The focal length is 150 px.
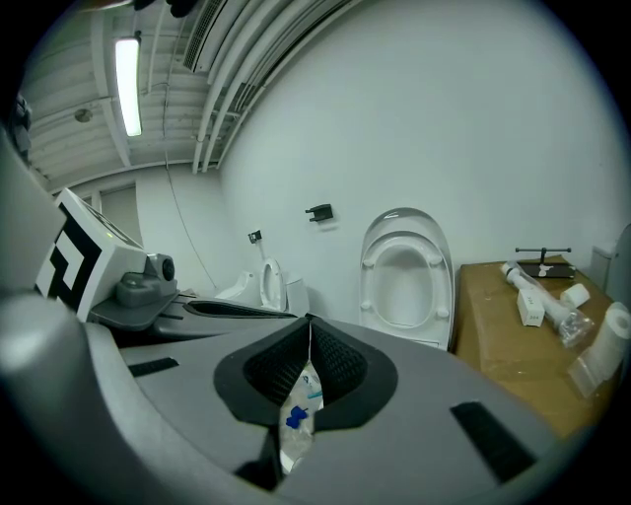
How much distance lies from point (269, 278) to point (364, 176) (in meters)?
1.09

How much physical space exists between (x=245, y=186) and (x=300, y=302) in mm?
1701

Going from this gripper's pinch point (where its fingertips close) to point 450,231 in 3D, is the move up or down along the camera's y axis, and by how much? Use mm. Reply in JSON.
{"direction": "up", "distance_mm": 128}

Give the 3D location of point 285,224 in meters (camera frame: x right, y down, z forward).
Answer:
(-0.281, -0.224, 1.469)

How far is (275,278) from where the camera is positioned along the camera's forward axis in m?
1.15

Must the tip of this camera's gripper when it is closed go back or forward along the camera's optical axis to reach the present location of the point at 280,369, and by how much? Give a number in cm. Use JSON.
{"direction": "back", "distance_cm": 3.8}

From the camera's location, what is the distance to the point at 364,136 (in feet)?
2.45

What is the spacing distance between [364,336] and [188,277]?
3.06 metres

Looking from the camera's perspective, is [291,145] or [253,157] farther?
[253,157]

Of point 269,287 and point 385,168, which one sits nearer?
point 385,168

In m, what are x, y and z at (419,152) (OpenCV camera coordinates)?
(0.533, -0.474, 0.583)

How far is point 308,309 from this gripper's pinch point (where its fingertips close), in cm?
123.8

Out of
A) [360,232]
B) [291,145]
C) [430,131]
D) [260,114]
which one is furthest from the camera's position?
[260,114]

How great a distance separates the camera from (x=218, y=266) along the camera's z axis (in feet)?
8.18

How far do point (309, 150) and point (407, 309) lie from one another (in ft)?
3.97

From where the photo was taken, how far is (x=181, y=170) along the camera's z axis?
209.8 centimetres

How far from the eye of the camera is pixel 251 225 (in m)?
2.00

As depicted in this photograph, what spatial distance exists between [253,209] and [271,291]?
1.15 m

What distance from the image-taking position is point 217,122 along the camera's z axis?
4.438 feet

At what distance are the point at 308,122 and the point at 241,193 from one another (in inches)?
58.39

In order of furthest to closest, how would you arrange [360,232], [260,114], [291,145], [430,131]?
[260,114] > [291,145] > [360,232] > [430,131]

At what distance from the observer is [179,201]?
2.10 m

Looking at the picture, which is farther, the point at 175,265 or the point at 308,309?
the point at 175,265

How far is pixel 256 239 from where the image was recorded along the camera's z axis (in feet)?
6.27

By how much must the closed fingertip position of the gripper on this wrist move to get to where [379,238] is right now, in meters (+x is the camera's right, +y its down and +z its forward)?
(0.259, -0.086, 0.439)

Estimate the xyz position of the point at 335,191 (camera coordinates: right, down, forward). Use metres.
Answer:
(0.153, -0.380, 0.991)

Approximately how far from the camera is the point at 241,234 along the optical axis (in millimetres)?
2388
